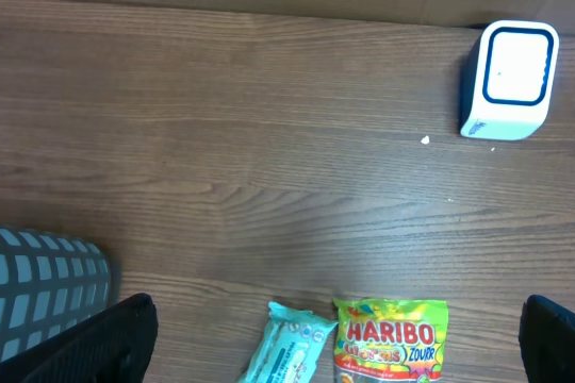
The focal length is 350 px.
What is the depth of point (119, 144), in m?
0.47
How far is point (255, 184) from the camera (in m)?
0.46
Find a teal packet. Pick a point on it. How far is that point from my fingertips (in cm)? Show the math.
Where the fingertips would meet: pixel (330, 314), depth ≈ 9.5 cm
Teal packet: pixel (297, 330), depth ≈ 39.5 cm
Ahead = object depth - fingertip depth = 39.5 - 9.5 = 30.0 cm
Right of the fingertips ≈ -4.0 cm
Down from the fingertips ≈ 12.4 cm
Straight-line distance = sqrt(ahead^2 + right^2 + down^2) = sqrt(30.0^2 + (-4.0)^2 + 12.4^2) = 32.7 cm
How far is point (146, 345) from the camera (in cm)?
9.1
